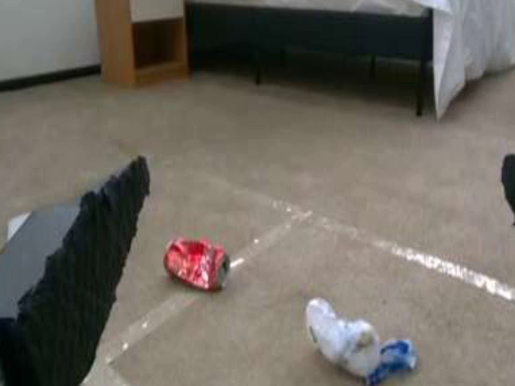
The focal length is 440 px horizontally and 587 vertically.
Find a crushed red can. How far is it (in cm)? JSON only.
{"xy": [195, 262], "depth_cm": 89.9}
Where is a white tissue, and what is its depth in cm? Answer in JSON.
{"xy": [355, 344], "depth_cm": 68.0}
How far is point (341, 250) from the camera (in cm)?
101.5
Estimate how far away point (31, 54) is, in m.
2.429
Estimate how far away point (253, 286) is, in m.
0.896
